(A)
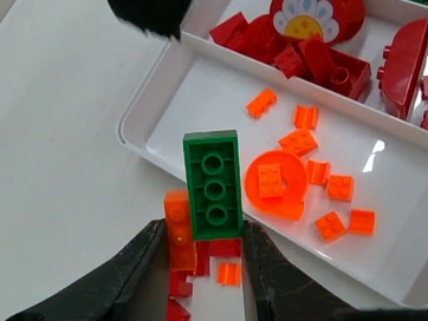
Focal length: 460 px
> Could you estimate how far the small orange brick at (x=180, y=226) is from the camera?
14.3 cm
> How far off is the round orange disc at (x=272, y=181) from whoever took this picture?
32.8 cm
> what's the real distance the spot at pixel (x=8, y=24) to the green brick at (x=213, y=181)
50.3 cm
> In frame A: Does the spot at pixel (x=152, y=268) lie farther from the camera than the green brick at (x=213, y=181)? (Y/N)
N
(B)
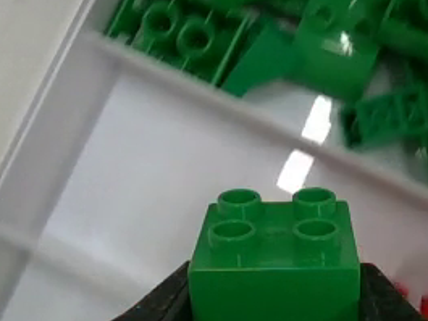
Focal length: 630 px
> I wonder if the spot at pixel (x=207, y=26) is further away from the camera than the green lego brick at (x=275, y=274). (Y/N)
Y
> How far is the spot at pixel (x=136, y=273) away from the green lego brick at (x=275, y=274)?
15.6 cm
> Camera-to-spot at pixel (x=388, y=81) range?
24.0 cm
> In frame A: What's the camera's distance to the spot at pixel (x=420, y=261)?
29.4 cm
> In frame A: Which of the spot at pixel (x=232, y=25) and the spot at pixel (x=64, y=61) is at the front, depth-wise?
The spot at pixel (x=232, y=25)
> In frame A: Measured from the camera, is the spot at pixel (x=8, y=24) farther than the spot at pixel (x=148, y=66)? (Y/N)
Y
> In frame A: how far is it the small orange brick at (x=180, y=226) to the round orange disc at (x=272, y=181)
19.3 cm
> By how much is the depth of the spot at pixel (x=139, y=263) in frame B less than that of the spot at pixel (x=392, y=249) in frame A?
4.1 cm
